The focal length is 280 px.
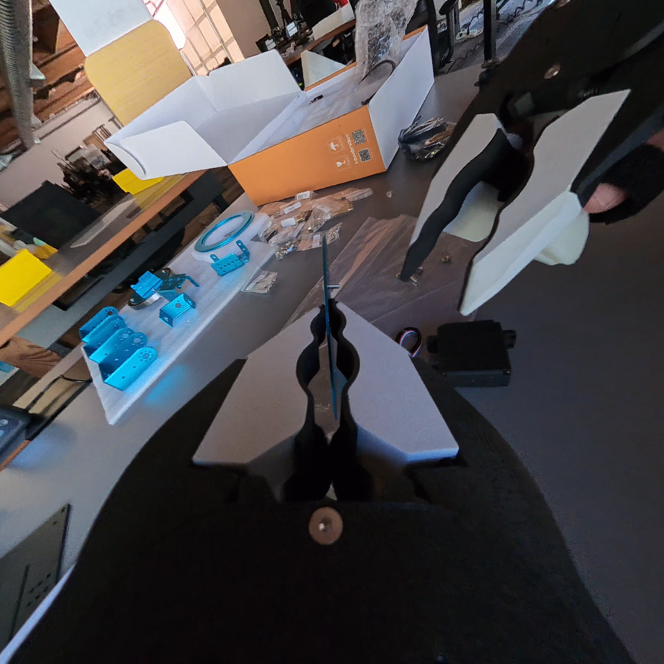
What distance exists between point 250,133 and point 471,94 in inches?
16.50

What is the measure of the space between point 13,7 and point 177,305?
20.769ft

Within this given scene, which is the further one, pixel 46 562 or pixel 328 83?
pixel 328 83

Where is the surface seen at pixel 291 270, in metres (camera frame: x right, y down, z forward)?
(-0.054, -0.080, 0.365)

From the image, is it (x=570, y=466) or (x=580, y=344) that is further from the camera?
(x=580, y=344)

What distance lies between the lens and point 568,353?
0.17 metres

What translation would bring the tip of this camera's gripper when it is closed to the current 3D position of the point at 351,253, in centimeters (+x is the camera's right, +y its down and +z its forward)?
(2.3, -7.9, 17.7)

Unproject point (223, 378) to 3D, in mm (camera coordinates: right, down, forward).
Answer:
(-34, 15, 87)

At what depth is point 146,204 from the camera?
42.59 inches

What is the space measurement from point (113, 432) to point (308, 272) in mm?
294

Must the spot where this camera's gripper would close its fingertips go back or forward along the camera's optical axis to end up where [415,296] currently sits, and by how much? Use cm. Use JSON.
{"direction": "forward", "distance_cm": 9.8}

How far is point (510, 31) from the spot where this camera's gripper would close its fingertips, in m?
4.14

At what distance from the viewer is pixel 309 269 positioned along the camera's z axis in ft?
1.14

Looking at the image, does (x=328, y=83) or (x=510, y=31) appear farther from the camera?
(x=510, y=31)

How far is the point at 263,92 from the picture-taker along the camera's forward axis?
694 millimetres

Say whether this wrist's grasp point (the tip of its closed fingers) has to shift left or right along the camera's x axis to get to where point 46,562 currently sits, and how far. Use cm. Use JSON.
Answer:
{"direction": "left", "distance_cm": 25.4}

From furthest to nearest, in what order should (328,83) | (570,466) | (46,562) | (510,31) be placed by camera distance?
(510,31), (328,83), (46,562), (570,466)

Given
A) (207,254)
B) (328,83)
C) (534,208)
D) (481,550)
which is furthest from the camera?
(328,83)

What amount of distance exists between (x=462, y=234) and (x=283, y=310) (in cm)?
20.0

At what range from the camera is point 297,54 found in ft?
8.34

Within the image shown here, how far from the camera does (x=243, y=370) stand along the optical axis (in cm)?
9.0

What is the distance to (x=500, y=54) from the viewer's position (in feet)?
7.89

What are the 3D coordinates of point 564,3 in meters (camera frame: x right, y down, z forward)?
(0.113, -0.160, 0.136)

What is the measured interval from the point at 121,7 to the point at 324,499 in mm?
1457

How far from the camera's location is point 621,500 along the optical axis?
12.8 cm

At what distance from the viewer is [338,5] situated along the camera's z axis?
10.125 ft

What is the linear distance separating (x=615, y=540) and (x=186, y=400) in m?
0.33
